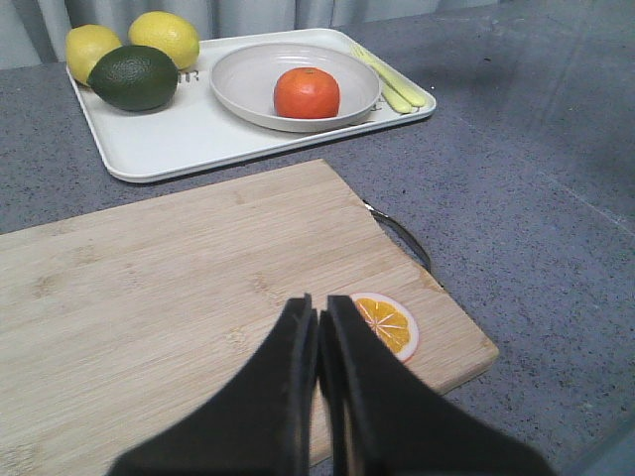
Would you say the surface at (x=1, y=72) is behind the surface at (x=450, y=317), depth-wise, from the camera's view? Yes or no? Yes
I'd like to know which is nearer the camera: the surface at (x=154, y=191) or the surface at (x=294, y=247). The surface at (x=294, y=247)
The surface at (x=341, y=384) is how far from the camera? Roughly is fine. 9 cm
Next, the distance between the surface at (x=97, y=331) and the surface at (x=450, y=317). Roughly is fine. 23 cm
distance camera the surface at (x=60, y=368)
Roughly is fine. 28 cm
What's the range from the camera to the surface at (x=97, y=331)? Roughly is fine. 30 cm
